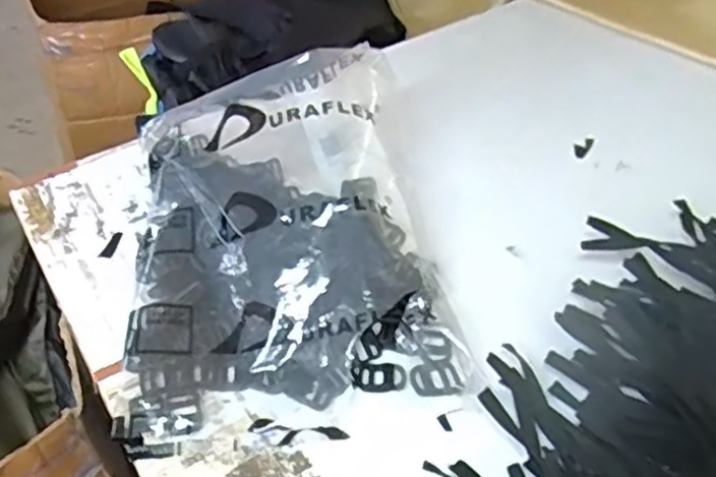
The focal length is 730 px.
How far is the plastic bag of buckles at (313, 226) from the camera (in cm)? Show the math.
Edges: (292, 59), (292, 443)
Physical span ≈ 31.7 cm
Span in pixels = 443 − 59 = 384 px
Distance from the camera = focal length × physical span / span in pixels = 730 × 31.7 / 384 = 60.3 cm
